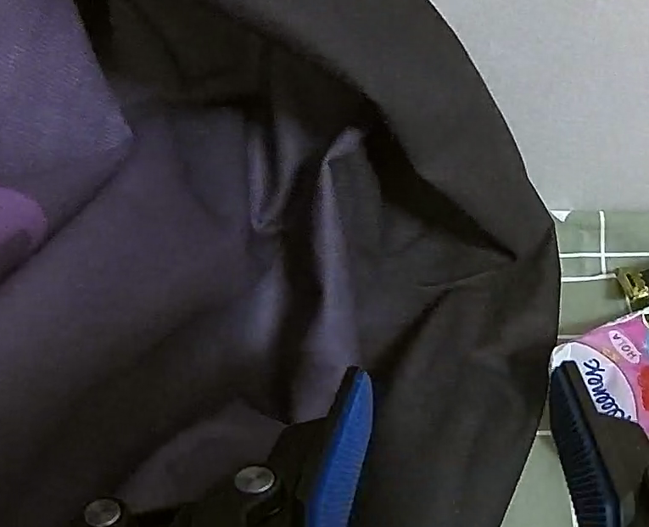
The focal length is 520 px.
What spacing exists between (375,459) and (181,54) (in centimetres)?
14.5

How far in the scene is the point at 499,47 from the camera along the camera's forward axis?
0.645ft

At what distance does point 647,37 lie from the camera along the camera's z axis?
0.17 metres

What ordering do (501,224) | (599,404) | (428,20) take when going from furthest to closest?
(501,224) > (599,404) > (428,20)

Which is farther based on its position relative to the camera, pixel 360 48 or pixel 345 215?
pixel 345 215

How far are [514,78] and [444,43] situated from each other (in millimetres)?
66

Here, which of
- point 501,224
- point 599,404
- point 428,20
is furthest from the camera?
point 501,224

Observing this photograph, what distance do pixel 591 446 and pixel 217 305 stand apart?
10.3 centimetres

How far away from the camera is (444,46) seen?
15.8 cm

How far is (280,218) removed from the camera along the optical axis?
0.554 ft

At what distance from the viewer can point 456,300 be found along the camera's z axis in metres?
0.23

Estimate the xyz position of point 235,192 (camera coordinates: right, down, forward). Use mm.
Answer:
(-28, -22, 159)

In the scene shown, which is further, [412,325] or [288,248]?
[412,325]

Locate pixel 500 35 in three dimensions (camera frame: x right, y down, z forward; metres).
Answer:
(0.069, -0.095, 0.192)

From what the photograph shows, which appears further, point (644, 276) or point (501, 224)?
point (644, 276)

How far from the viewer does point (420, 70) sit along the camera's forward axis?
0.487 ft

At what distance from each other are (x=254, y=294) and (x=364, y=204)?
0.05 m

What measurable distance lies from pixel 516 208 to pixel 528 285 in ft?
0.13

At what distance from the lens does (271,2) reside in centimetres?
11.2

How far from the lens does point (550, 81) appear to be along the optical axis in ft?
0.67

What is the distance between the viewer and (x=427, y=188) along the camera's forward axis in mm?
177

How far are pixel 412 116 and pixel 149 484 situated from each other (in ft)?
0.40

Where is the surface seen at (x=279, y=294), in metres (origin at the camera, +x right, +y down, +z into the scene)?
(-0.015, 0.010, 0.166)
